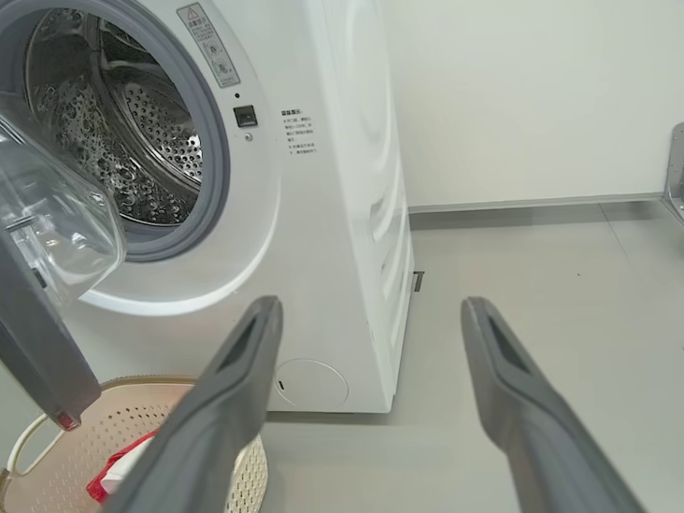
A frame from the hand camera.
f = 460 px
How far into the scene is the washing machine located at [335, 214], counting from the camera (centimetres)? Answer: 49.2 centimetres
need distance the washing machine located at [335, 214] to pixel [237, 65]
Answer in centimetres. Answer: 16.7 centimetres
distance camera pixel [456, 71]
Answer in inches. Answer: 36.6 inches
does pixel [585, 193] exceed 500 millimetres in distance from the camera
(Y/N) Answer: Y
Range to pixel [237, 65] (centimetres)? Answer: 45.3 centimetres
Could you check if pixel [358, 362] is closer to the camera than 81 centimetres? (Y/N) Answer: Y
